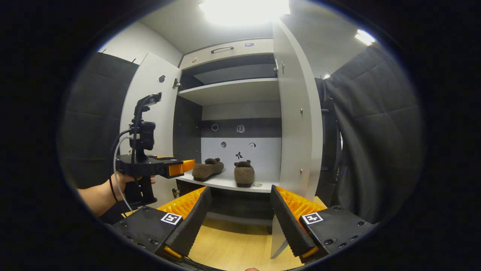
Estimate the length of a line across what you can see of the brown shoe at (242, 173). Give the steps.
True size ≈ 7.3 cm
Opposite edges: (234, 173), (254, 173)
Size in the image = 254 - 234 = 20 px
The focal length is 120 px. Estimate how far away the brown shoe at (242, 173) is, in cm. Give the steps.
Depth = focal length × true size / size in the image = 120 × 7.3 / 20 = 43.8 cm
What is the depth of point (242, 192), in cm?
68.9
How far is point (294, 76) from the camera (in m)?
0.178
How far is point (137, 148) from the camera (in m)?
0.180
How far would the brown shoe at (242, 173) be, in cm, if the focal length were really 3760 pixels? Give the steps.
Depth = focal length × true size / size in the image = 3760 × 7.3 / 20 = 1372.4 cm
